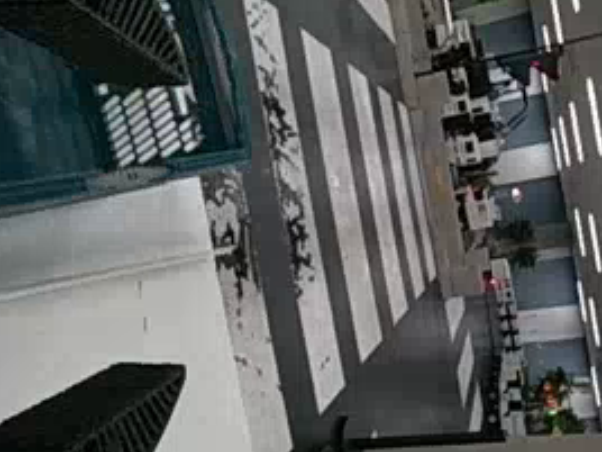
Please report the distance between the lens and the surface at (405,331).
4.35 metres.
Please report the distance between the lens and the surface at (295,39).
3.09 metres.
Please report the distance between the lens and the surface at (475,392).
7.76 metres.
Please report the distance between the lens and the surface at (88,351).
0.47 metres.
Please report the distance between the lens and the surface at (257,399).
2.04 metres.
Please report the distance between the lens and the surface at (376,423).
3.28 metres.
